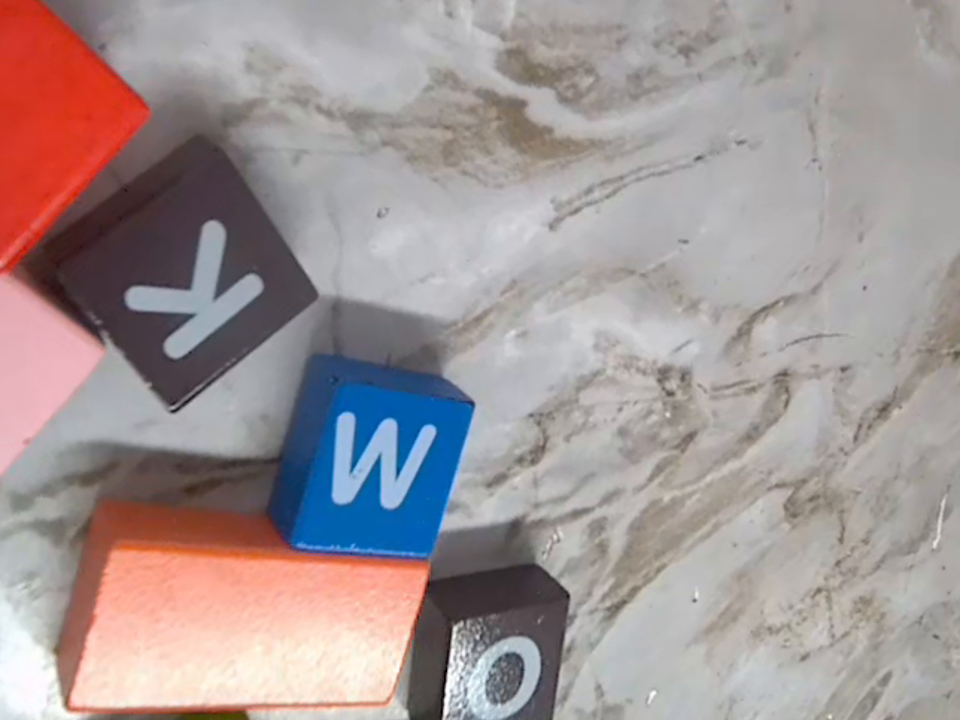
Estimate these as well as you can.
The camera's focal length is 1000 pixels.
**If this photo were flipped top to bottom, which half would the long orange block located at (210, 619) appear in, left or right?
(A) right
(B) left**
(B)

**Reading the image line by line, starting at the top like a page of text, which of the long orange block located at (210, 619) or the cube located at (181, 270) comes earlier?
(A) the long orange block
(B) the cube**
(B)

